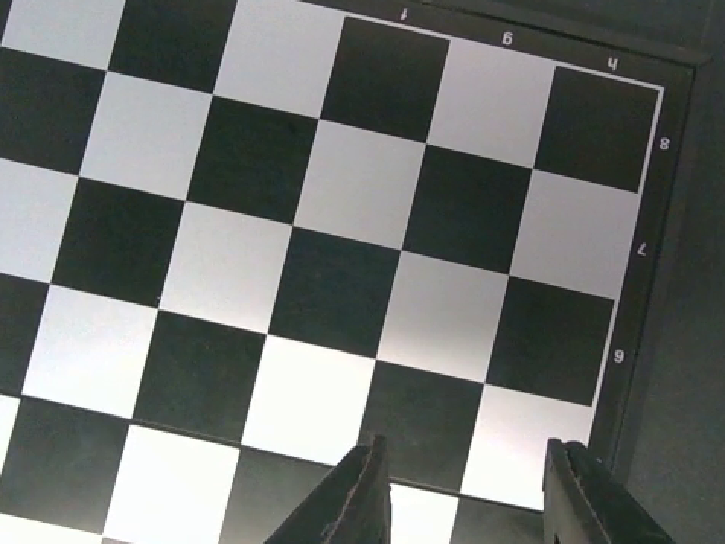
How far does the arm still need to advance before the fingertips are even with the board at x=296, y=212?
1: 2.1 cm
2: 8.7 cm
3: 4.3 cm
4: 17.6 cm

2

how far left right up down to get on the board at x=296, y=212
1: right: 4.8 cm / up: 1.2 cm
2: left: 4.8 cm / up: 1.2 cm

2

